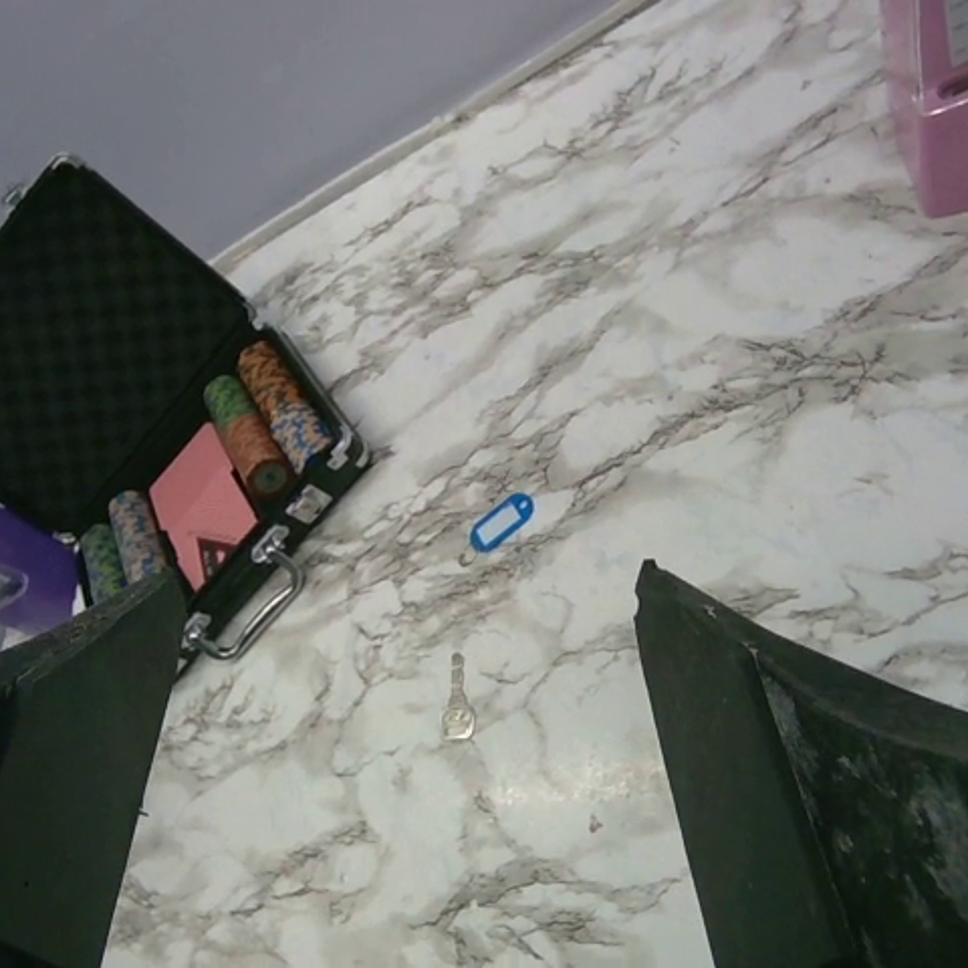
What depth would a depth sensor at the camera report for the small silver key seen at column 458, row 716 (inches)? Tell me briefly. -> Roughly 18.7 inches.
how far is the hand from the blue tag seen at column 511, row 513 at the finger tips
In inches, please. Tell me briefly. -> 14.4 inches, roughly.
Does the small silver key seen at column 458, row 716 lie left or right of the jaws? Tell me briefly. -> Right, no doubt.
